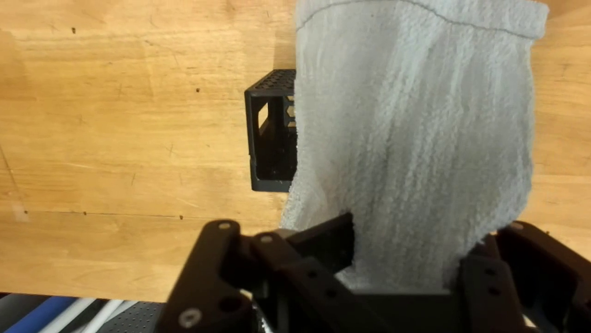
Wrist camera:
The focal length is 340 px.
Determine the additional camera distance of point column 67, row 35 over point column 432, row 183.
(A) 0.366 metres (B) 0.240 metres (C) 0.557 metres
(B)
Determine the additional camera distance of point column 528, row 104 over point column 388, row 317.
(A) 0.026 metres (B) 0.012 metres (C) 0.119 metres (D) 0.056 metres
(D)
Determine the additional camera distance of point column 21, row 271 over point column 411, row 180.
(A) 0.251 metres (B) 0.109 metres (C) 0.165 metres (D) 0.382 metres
(D)
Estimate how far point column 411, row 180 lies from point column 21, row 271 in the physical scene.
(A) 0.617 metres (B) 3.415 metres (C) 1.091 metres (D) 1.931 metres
(A)
